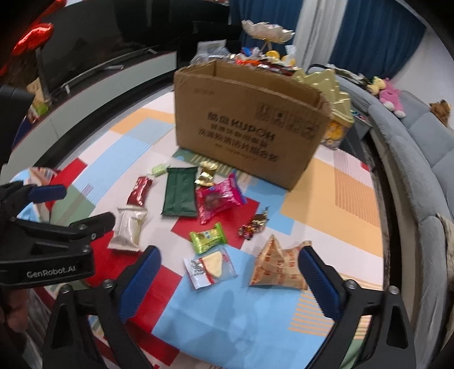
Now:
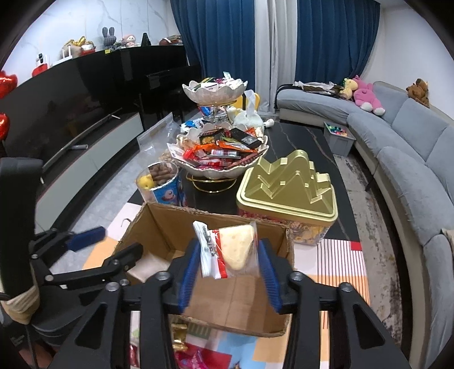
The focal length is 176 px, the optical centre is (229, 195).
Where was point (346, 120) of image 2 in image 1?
[367, 109]
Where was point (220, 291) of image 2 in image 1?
hidden
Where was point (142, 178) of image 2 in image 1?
hidden
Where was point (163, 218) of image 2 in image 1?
[225, 74]
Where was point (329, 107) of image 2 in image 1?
[354, 93]
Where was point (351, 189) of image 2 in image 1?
hidden
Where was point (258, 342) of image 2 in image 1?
[288, 196]
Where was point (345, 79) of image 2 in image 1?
[375, 77]
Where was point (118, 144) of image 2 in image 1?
[150, 73]
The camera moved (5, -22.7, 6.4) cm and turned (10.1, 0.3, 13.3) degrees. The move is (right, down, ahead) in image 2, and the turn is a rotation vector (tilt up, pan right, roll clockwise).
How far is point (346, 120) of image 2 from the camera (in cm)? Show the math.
In image 1: (367, 109)
Lens distortion: too large to triangulate
Depth by eye ~ 134.0 cm
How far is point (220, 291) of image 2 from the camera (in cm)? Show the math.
In image 1: hidden, so can't triangulate
Depth by eye ~ 29.3 cm
